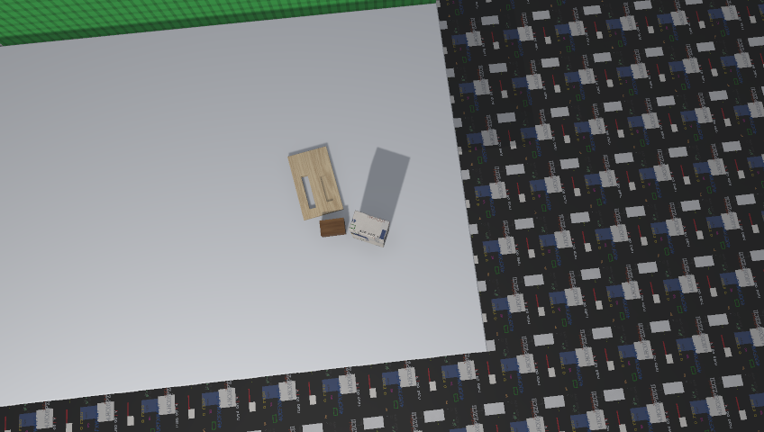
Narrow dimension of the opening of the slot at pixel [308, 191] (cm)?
1.3 centimeters
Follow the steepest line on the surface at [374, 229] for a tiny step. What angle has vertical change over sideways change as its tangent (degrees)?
0°
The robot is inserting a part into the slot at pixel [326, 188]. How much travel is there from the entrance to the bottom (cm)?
0.4 centimeters
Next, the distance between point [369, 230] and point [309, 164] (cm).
21.5 centimeters
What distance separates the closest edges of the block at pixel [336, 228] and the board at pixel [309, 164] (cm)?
1.3 centimeters
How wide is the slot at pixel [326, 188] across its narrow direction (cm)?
1.3 centimeters
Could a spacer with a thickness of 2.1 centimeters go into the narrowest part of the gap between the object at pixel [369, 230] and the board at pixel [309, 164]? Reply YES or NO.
YES
